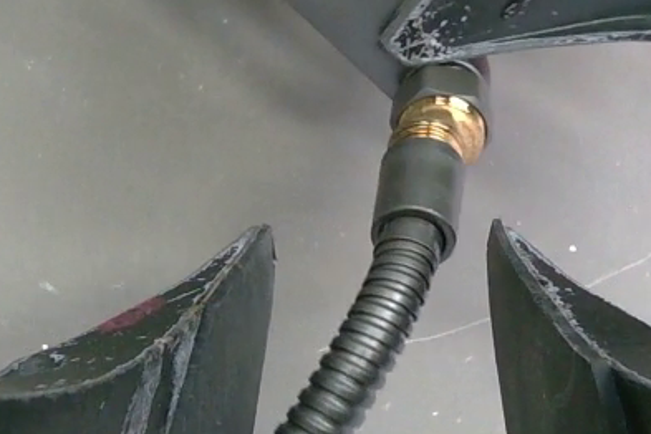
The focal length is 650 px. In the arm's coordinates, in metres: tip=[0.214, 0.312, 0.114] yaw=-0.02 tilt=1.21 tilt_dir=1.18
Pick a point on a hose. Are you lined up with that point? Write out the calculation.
Hose: pixel (363, 360)
Spot straight below the gripper: (382, 245)
Error right in the picture ~ -0.015 m
Error up in the picture ~ -0.023 m
Picture right, in the arm's axes = (cos(yaw), sin(yaw)) = (cos(-0.02), sin(-0.02)) = (1.000, -0.020)
Picture up, in the arm's axes = (-sin(yaw), cos(yaw)) = (0.020, 1.000)
Move = error right * picture right + error up * picture up = -0.015 * (1.000, -0.020) + (-0.023) * (0.020, 1.000) = (-0.015, -0.023) m
Goal = tip + move = (0.214, 0.312) + (-0.015, -0.023) = (0.199, 0.289) m
Length of the move = sqrt((-0.015)**2 + (-0.023)**2) = 0.027 m
Lined up (within 0.02 m)? 0.027 >= 0.02, so no
